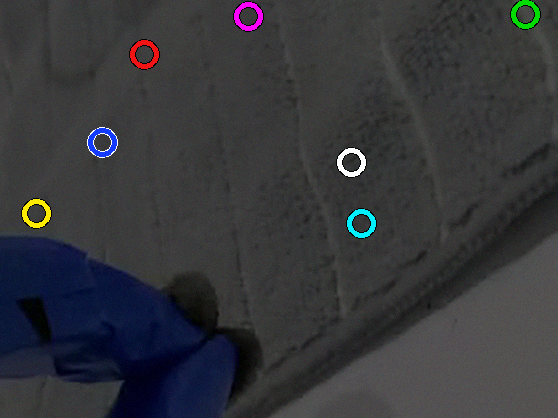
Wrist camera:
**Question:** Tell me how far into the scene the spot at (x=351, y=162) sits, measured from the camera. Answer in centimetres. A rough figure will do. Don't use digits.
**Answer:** seventeen centimetres

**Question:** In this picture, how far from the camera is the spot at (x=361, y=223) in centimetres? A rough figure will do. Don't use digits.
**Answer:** sixteen centimetres

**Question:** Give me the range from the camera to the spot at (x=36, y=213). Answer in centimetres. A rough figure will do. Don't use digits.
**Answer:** twenty-nine centimetres

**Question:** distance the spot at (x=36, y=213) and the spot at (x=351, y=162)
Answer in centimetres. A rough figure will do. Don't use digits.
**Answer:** fifteen centimetres

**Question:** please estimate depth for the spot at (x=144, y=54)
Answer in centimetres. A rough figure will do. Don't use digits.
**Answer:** twenty-six centimetres

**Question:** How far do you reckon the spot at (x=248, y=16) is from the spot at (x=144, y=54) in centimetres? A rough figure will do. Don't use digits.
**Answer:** five centimetres

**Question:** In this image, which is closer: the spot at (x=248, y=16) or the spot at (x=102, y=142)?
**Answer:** the spot at (x=248, y=16)

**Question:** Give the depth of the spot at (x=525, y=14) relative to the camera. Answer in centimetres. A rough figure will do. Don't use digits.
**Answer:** fourteen centimetres

